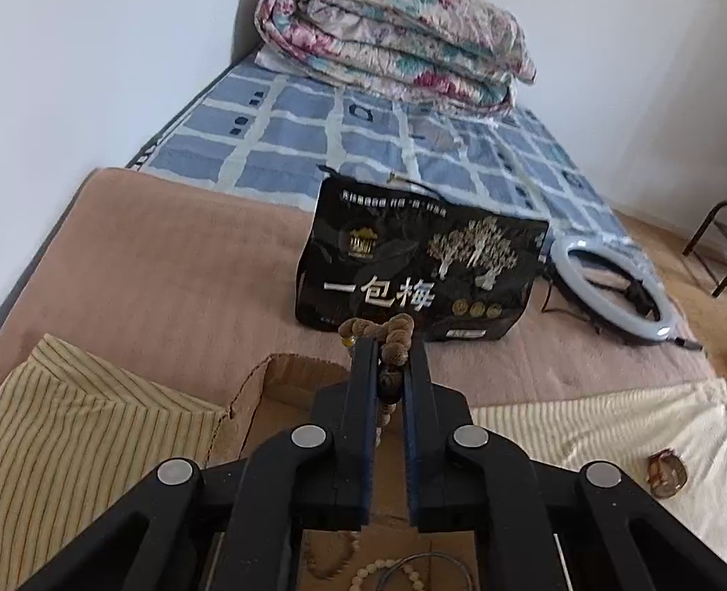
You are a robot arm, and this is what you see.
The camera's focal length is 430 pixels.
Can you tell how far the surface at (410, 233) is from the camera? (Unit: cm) 38.7 cm.
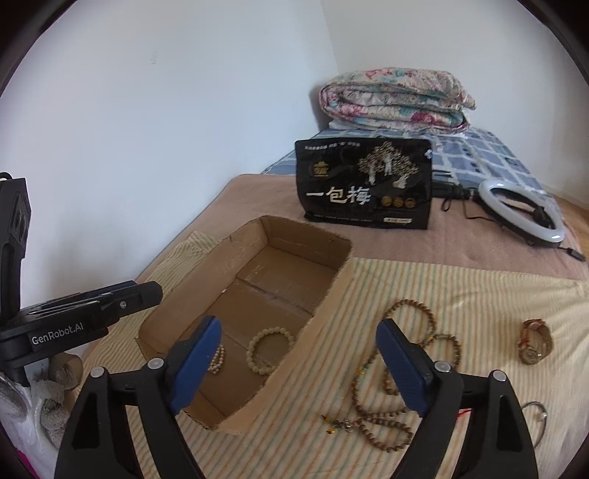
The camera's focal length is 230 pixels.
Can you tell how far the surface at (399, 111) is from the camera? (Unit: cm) 80.0 cm.
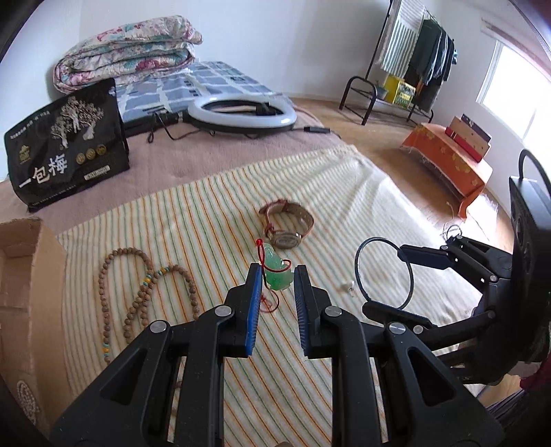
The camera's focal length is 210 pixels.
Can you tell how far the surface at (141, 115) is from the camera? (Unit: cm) 43.6 cm.
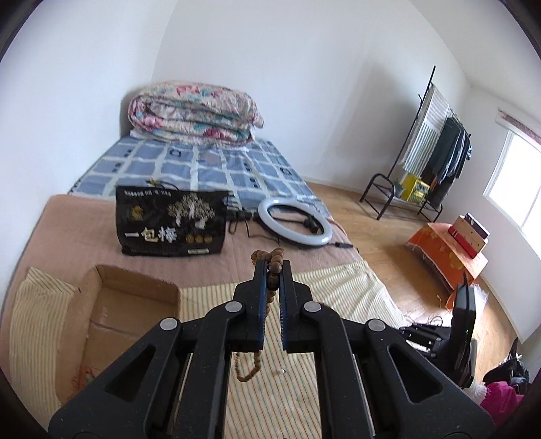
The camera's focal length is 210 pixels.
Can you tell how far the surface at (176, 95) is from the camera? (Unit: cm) 82.6 cm.
